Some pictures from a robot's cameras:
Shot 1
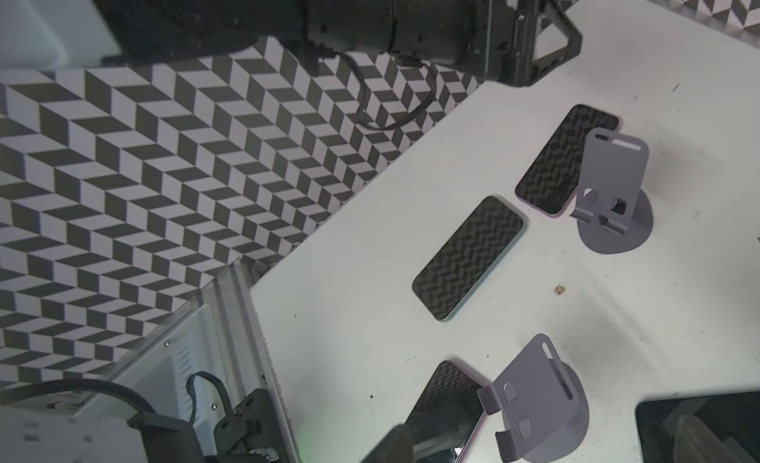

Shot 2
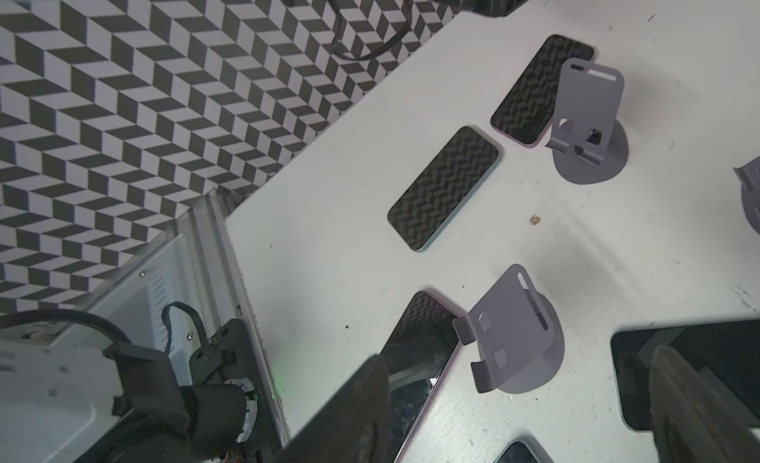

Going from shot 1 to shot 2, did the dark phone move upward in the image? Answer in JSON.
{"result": "yes"}
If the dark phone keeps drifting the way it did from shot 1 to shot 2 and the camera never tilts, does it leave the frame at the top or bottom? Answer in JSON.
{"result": "top"}
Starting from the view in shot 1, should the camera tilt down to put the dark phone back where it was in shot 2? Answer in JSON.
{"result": "yes"}
